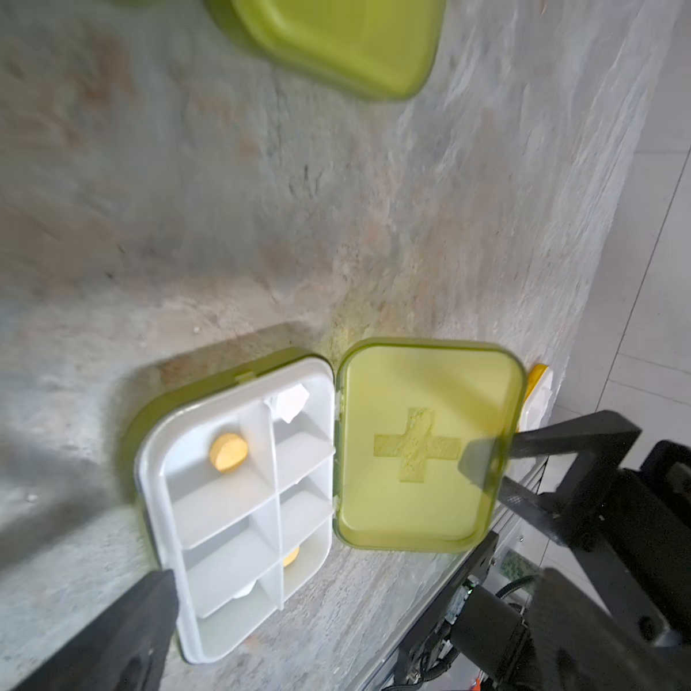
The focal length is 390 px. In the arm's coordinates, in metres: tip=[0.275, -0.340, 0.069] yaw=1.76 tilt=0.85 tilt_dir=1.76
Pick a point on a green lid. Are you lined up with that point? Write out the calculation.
Green lid: at (432, 397)
Where the gripper would land if lowered straight down: (254, 497)
Offset right in the image ~ 0.076 m
Offset up in the image ~ 0.005 m
Image right, in the arm's axes = (cos(yaw), sin(yaw)) = (cos(1.76), sin(1.76)) = (-0.188, 0.982)
Image up, in the arm's axes = (-sin(yaw), cos(yaw)) = (-0.982, -0.188)
Move = offset right * image right + offset up * image up = 0.076 * (-0.188, 0.982) + 0.005 * (-0.982, -0.188) = (-0.019, 0.074) m
New position = tip + move = (0.275, -0.340) + (-0.019, 0.074) = (0.256, -0.266) m
Length of the move = sqrt((-0.019)**2 + 0.074**2) = 0.076 m
Lined up (within 0.02 m)? 0.076 >= 0.02, so no
